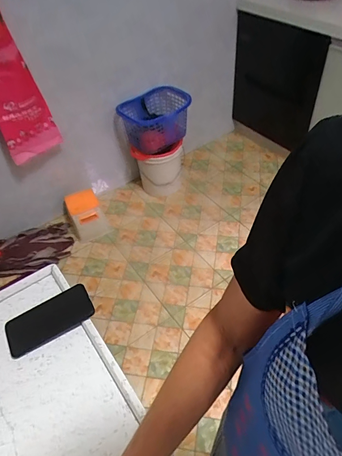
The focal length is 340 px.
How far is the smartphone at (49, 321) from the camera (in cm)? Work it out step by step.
Opposite edges: (7, 342), (89, 298)
True size parallel to the image plane ≈ 16.6 cm
Size in the image = √((89 - 7)² + (342 - 298)²) = 93 px
Distance from the camera = focal length × true size / size in the image = 340 × 16.6 / 93 = 60.7 cm
